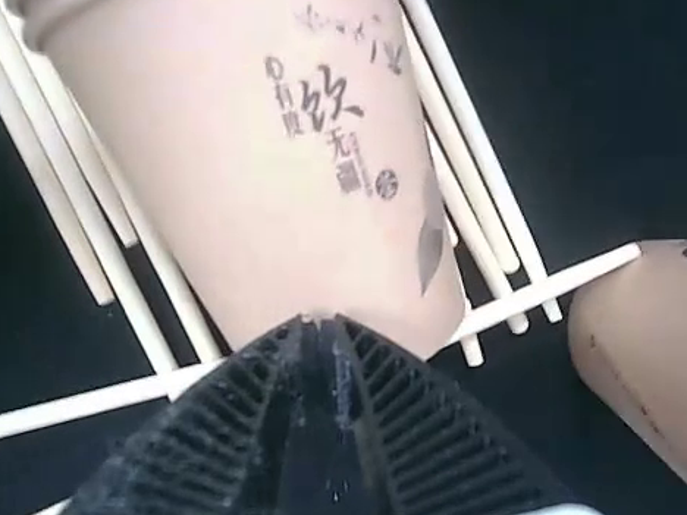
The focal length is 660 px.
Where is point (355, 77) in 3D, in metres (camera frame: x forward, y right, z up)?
(0.117, 0.002, 0.032)

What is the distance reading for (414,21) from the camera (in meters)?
0.179

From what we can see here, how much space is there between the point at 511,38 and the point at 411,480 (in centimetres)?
13.4

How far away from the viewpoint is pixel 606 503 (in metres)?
0.203

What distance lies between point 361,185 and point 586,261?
92 mm

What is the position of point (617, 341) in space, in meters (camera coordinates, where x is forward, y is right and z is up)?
(0.164, 0.068, -0.021)

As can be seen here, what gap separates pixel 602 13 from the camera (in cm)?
18.4

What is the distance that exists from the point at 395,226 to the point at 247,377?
42 millimetres

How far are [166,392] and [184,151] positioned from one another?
87 millimetres

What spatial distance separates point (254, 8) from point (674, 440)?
118 mm

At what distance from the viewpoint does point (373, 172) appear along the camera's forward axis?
0.408 ft

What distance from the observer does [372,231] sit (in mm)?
129

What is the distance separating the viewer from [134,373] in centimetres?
18.5

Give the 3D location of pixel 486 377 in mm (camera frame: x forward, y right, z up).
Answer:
(194, 42, -35)

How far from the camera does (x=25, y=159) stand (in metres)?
0.174

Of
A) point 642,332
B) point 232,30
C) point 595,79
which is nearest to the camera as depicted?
point 232,30

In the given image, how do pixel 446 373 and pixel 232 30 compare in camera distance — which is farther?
pixel 446 373

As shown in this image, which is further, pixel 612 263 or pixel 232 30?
pixel 612 263

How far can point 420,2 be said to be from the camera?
6.98 inches

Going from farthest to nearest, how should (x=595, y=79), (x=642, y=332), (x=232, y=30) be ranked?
(x=595, y=79), (x=642, y=332), (x=232, y=30)

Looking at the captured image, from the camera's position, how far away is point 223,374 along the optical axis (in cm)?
10.9

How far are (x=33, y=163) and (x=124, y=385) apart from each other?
0.062m
